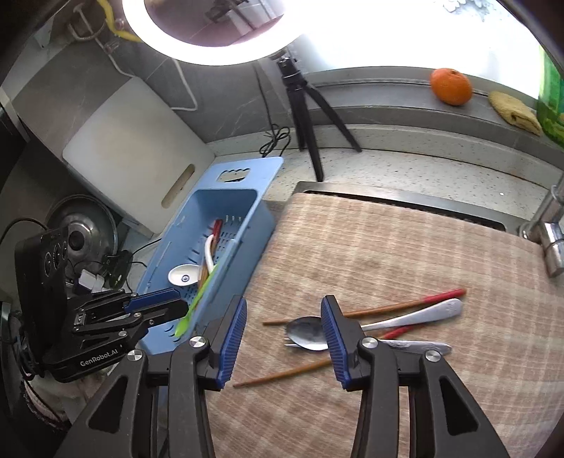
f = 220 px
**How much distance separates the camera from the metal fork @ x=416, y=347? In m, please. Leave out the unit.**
0.154

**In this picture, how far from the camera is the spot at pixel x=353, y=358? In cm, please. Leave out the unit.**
7.0

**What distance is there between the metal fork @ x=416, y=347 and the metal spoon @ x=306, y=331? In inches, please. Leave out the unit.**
4.3

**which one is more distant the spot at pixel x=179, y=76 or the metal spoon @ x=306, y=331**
spot at pixel x=179, y=76

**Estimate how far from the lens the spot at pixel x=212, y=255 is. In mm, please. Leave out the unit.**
351

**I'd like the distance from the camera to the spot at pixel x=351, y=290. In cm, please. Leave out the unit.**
21.1

